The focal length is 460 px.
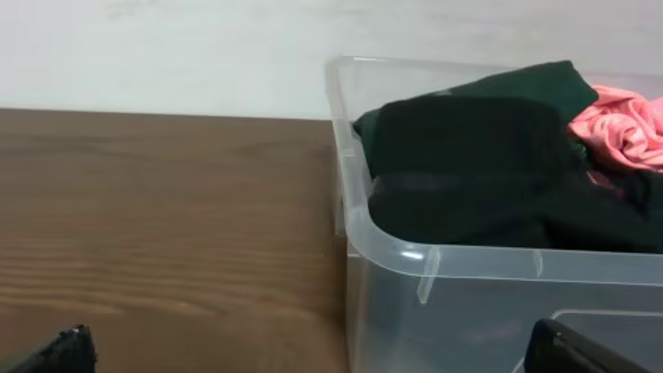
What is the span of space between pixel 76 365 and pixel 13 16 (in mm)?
599

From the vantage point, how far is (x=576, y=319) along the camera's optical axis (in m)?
0.21

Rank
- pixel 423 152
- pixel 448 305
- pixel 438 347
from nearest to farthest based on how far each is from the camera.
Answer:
1. pixel 448 305
2. pixel 438 347
3. pixel 423 152

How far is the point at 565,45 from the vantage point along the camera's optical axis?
0.62 m

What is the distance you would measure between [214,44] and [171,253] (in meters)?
0.31

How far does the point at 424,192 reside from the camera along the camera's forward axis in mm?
250

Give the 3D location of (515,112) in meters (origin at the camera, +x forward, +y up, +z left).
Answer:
(0.303, 0.048, -0.119)

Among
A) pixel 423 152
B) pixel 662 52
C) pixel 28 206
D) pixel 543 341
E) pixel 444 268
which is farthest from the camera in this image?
pixel 662 52

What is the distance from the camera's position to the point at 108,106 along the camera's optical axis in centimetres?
59.0

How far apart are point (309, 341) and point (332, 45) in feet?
1.31

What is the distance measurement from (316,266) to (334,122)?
0.13 meters

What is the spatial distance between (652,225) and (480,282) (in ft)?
0.33

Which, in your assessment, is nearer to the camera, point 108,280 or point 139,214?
point 108,280

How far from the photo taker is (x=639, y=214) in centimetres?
23.1

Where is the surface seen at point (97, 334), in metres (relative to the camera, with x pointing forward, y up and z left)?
(0.289, -0.098, 0.155)

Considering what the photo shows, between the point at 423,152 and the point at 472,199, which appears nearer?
the point at 472,199

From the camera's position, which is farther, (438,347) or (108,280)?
(108,280)

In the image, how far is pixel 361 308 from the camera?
229 mm

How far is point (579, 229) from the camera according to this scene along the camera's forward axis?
207 millimetres

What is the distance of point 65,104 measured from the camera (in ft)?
1.91

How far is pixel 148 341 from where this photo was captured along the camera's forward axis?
0.29m

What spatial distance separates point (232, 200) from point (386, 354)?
0.25 metres

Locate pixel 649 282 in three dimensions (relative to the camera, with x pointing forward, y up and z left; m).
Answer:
(0.187, -0.038, -0.125)
